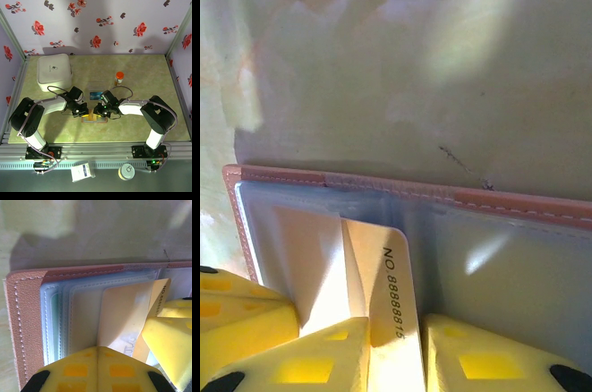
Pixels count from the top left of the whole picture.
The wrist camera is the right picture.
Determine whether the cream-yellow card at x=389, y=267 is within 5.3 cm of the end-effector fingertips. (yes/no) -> yes
